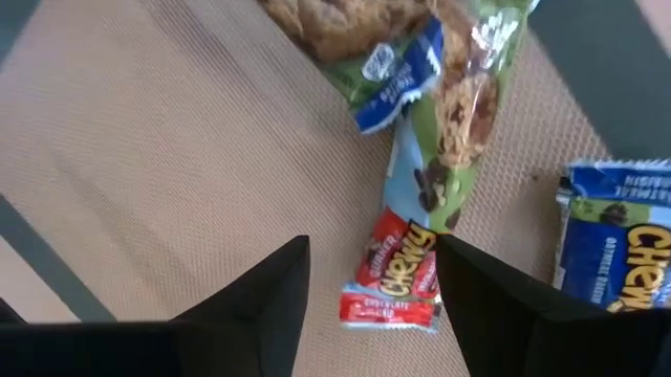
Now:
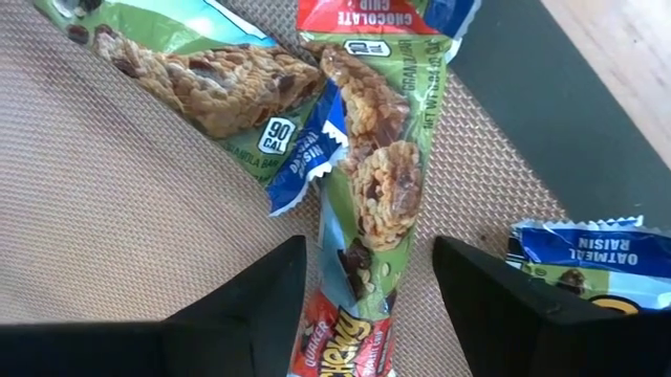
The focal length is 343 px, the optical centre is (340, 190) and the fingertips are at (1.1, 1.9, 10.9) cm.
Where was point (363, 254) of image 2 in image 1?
[440, 171]
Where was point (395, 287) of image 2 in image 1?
[460, 208]
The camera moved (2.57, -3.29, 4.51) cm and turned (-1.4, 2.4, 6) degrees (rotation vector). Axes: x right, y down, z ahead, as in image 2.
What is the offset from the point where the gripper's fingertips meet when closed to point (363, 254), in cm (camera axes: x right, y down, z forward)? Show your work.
In image 1: (440, 171)
Lens distortion: small
Corrected for the turn = (440, 171) rotated by (1.4, -2.4, -6) degrees = (422, 153)
Disparity in y = 153 - 254 = -101 px
Pixels from centre = 153 - 190 = -37 px
Depth = (focal length * move down - pixels from centre * move ahead) / disparity = (343 * (-3.29) - (-37) * 4.51) / (-101) = (-1128.47 - (-166.87)) / (-101) = -961.6 / (-101) = 9.5 cm
Right of the camera = (x - centre x) * depth / focal length = (363 - 340) * 9.5 / 343 = 0.6 cm
Down from the camera = (y - centre y) * depth / focal length = (254 - 190) * 9.5 / 343 = 1.8 cm
Offset = (right, down, depth) - fingertips = (0.6, 1.8, 9.5) - (1.1, 1.9, 10.9) = (-0.5, -0.1, -1.4) cm
Between the fingers? yes
